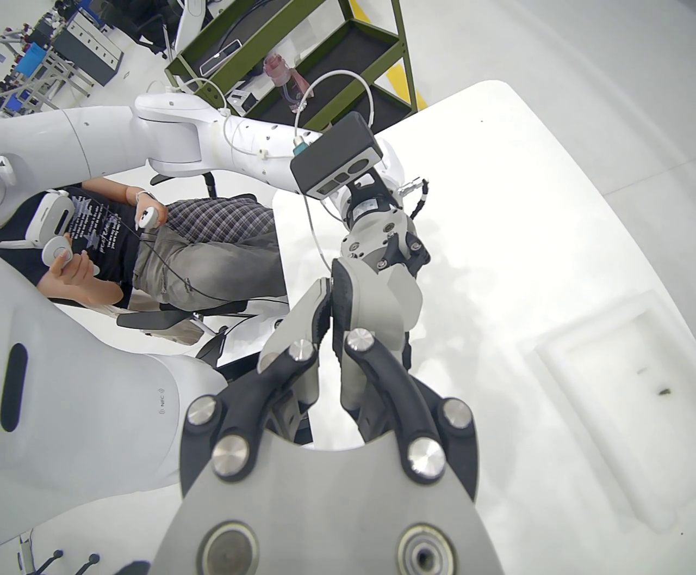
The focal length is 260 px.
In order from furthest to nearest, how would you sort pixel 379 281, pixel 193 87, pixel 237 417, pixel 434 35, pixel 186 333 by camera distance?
pixel 434 35, pixel 186 333, pixel 193 87, pixel 379 281, pixel 237 417

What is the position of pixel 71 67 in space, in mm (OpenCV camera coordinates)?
(-3861, -2987, 3295)

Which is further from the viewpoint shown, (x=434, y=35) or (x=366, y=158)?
(x=434, y=35)

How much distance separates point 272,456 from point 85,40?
5.22 metres

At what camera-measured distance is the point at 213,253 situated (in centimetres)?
78.1

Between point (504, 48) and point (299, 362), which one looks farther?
point (504, 48)

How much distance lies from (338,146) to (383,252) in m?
0.10

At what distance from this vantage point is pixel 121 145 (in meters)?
0.32

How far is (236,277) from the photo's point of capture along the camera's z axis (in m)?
0.76

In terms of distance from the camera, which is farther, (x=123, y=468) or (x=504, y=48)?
(x=504, y=48)

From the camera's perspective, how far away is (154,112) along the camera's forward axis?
313mm

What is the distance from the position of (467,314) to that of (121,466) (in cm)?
55.2

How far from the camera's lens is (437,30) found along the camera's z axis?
4.589 feet

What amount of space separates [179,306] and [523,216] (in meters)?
0.97

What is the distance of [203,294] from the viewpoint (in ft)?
2.60

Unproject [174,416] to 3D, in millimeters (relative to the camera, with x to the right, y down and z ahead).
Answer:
(-263, 225, 400)

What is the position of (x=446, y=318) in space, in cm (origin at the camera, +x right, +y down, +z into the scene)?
(18.4, 7.5, 44.6)

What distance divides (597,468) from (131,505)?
2082 millimetres

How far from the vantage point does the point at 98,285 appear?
0.76 m

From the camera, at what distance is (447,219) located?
1.621 feet

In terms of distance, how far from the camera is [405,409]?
0.07m

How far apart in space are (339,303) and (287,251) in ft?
1.75

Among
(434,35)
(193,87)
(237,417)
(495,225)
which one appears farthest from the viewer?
(434,35)
